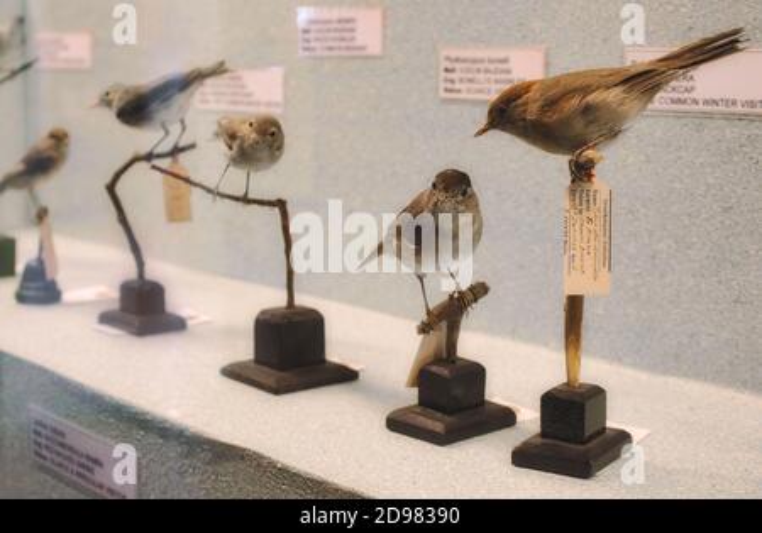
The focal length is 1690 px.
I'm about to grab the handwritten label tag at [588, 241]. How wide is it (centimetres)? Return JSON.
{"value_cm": 2.2}

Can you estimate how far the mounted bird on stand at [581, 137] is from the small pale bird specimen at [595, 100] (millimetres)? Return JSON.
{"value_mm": 20}

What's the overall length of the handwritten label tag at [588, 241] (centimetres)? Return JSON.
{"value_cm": 5.4}

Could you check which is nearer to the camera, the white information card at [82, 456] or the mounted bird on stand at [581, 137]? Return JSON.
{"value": "mounted bird on stand"}

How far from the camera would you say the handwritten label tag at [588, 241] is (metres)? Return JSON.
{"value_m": 0.817}

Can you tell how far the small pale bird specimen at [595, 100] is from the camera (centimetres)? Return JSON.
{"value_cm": 81.2}

